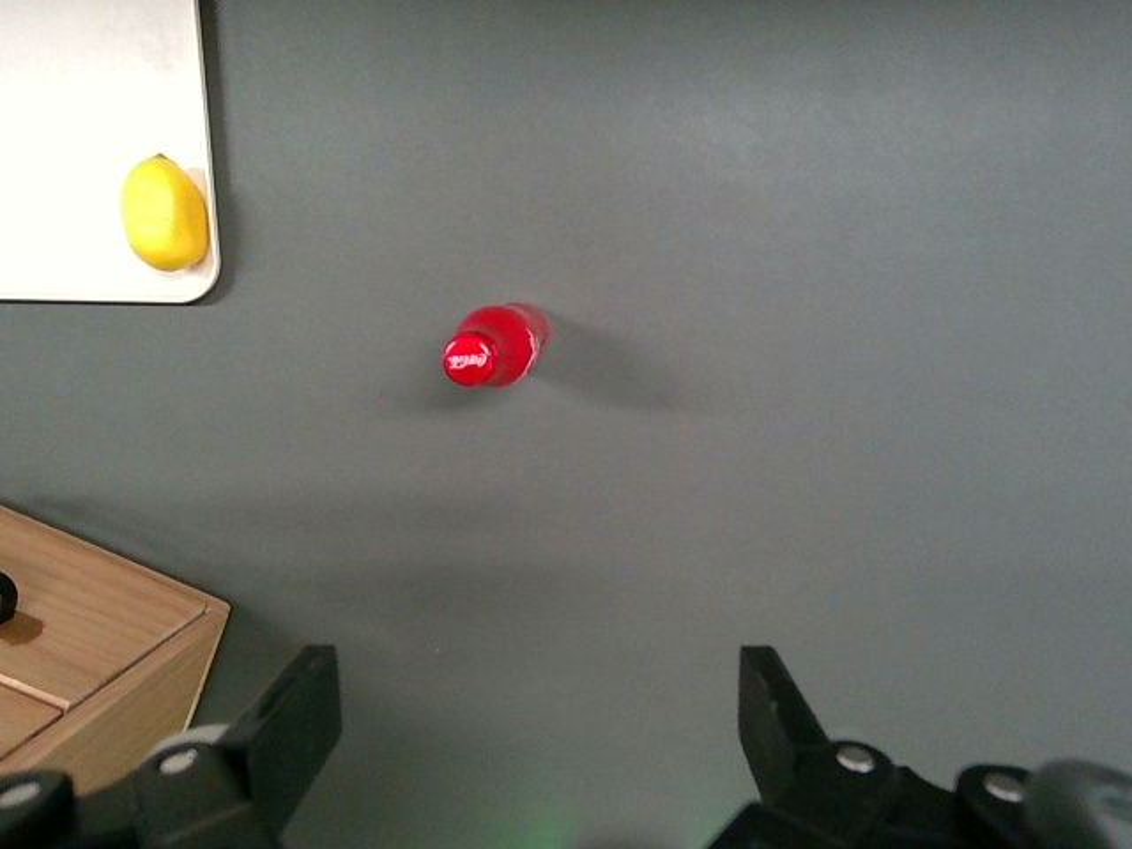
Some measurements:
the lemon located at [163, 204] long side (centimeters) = 8.0
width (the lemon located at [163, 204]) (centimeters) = 5.5
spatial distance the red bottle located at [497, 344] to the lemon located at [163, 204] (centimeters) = 30.6
